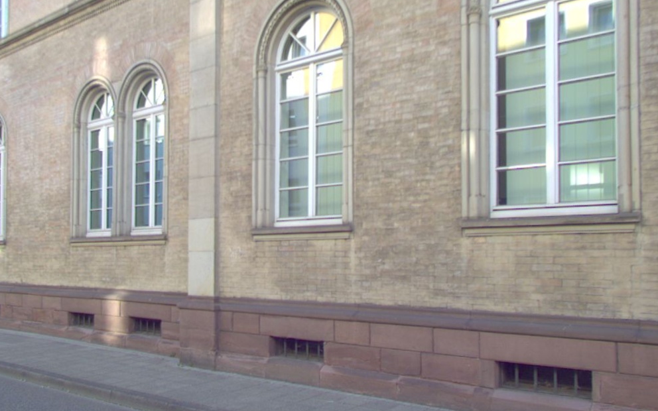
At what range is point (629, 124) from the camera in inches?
231

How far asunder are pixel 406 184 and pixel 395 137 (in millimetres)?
513

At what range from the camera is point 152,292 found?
32.8 ft

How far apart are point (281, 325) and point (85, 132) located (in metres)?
6.11

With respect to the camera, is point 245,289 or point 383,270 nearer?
point 383,270

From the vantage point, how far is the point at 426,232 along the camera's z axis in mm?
6909

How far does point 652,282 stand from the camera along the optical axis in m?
5.66

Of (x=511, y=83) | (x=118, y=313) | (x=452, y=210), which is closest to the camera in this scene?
(x=452, y=210)

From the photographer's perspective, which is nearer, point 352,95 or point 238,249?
point 352,95

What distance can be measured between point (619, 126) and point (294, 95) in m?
4.07

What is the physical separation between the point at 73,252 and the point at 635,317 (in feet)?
30.1

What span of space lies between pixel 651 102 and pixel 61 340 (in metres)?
9.71

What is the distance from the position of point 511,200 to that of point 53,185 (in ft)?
28.3

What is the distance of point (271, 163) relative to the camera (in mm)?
8469

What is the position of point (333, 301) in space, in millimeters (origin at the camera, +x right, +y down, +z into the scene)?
(46, 1067, 7561)

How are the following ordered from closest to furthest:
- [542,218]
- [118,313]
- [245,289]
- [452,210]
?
[542,218]
[452,210]
[245,289]
[118,313]

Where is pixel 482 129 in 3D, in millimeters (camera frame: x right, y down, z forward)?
(1476, -715, 6725)

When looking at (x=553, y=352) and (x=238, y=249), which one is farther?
(x=238, y=249)

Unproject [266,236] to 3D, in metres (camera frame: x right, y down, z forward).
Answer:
(-0.78, 0.38, 8.20)

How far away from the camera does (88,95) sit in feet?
38.1

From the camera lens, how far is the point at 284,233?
7984 millimetres

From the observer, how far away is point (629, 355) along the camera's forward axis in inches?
222

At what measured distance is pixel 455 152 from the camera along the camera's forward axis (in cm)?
677
